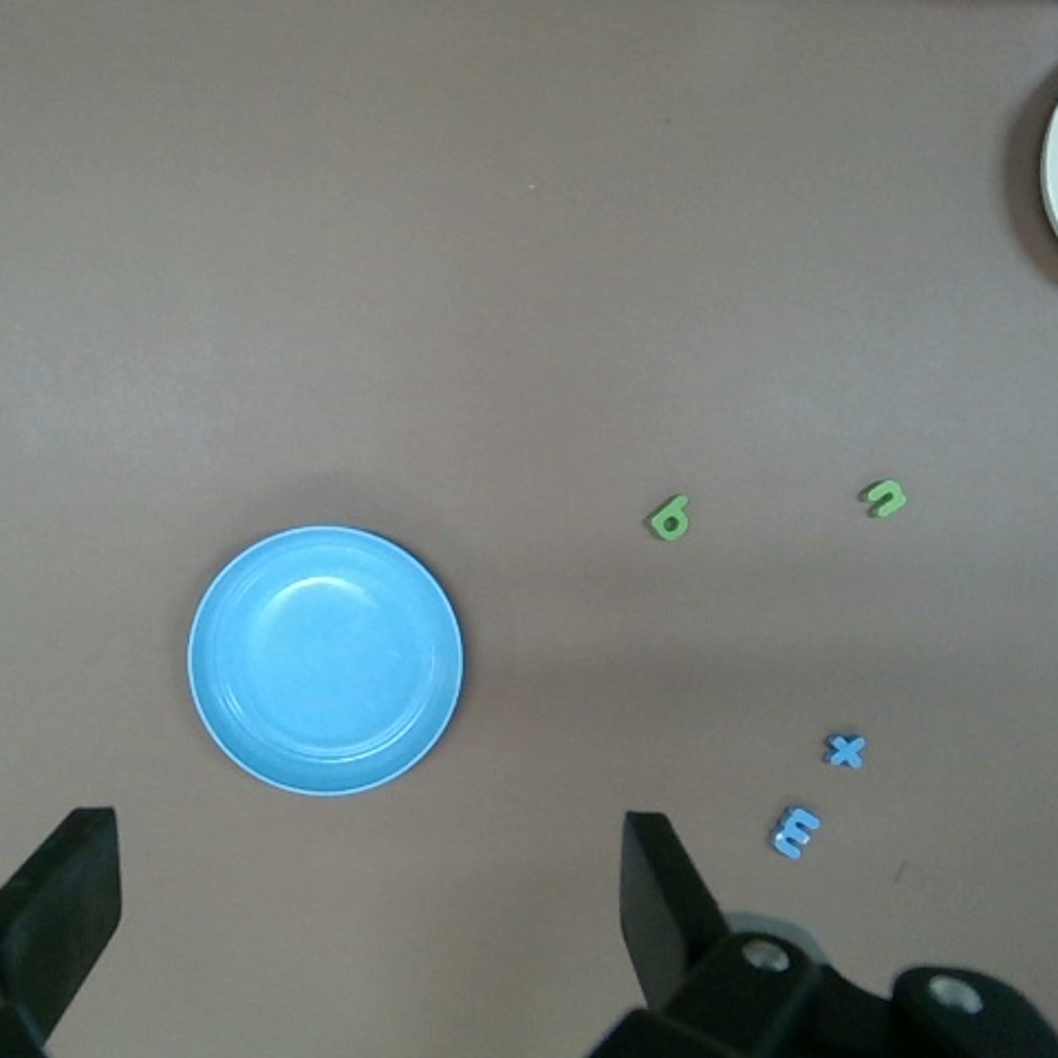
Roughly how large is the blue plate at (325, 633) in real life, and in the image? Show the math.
Actual span ≈ 19.8 cm
Edges: (190, 661), (461, 661)
Apparent span = 461 − 190 = 271 px
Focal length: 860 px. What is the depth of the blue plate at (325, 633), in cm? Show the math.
Distance from the camera = focal length × actual span ÷ apparent span = 860 × 19.8 ÷ 271 = 62.8 cm
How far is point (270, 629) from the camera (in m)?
0.638
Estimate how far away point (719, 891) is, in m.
0.666
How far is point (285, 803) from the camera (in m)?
0.654
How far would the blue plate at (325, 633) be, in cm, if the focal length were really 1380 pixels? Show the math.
Distance from the camera = focal length × actual span ÷ apparent span = 1380 × 19.8 ÷ 271 = 100.8 cm
